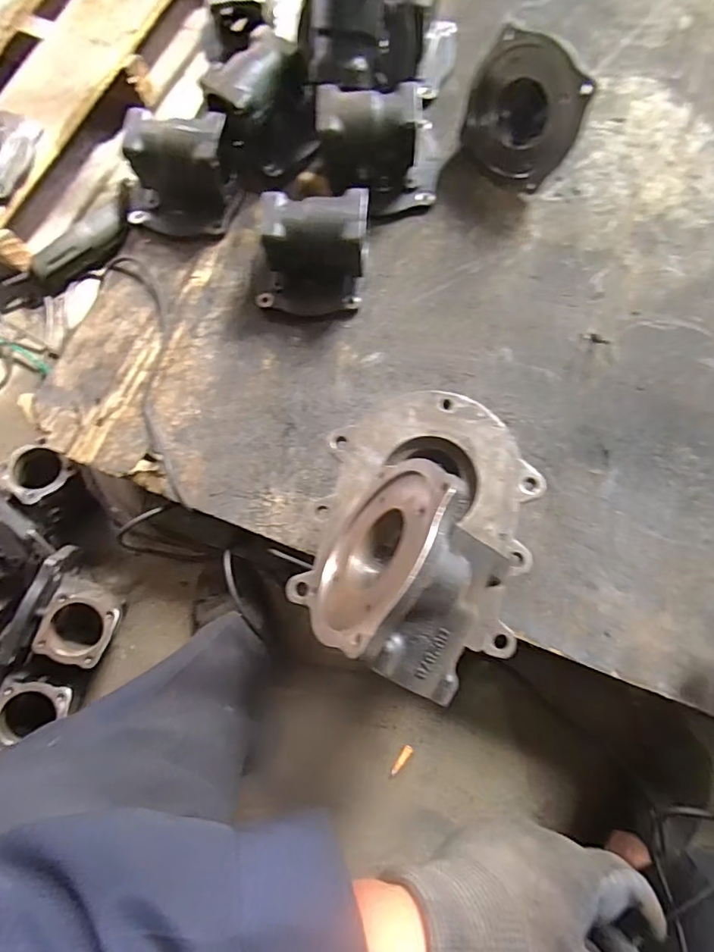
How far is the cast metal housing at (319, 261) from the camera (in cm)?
66.1
